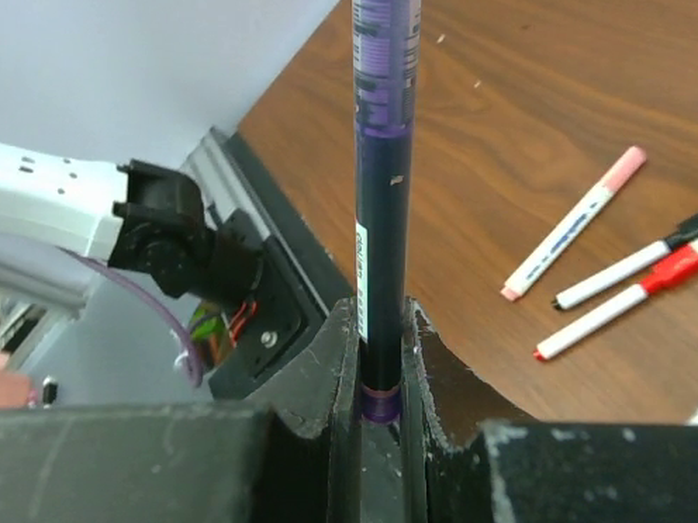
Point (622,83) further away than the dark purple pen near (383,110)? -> yes
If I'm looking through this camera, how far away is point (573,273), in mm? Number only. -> 332
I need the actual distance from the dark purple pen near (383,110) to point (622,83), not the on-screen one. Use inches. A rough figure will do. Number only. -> 14
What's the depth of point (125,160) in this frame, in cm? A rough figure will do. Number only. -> 72
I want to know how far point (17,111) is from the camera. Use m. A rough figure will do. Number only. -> 0.64
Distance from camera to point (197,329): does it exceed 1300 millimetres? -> no
